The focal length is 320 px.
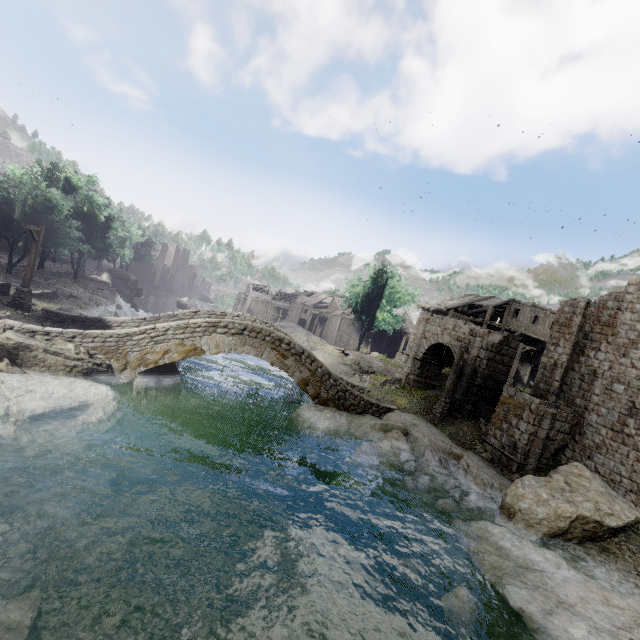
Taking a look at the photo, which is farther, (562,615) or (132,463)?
(132,463)

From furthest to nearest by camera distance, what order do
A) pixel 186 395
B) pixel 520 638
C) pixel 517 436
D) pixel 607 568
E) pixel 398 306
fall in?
pixel 398 306 > pixel 186 395 > pixel 517 436 > pixel 607 568 > pixel 520 638

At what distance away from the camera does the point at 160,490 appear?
1009 centimetres

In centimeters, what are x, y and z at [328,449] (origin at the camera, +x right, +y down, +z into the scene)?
(42, 640, 1580)

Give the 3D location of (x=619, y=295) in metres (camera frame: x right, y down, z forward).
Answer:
(14.40, -1.18, 15.38)

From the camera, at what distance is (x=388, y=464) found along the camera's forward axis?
14781mm

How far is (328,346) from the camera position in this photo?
3812 cm

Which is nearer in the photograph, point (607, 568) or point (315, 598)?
point (315, 598)

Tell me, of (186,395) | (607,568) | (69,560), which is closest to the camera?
(69,560)

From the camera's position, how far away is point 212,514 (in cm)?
979

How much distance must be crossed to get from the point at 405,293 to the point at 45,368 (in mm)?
37534

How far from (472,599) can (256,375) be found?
20658 mm

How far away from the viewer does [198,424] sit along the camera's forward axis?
1507cm

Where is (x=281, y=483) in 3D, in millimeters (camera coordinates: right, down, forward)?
(-1475, 6263, 12258)

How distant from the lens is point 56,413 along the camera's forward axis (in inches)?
439

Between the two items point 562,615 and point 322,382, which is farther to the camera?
point 322,382

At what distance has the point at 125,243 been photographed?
5797 centimetres

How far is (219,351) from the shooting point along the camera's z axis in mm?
16156

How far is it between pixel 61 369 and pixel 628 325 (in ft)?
80.8

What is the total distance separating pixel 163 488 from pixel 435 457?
39.9 ft

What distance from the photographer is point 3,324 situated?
512 inches

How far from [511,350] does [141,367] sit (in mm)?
22214

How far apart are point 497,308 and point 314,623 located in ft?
124
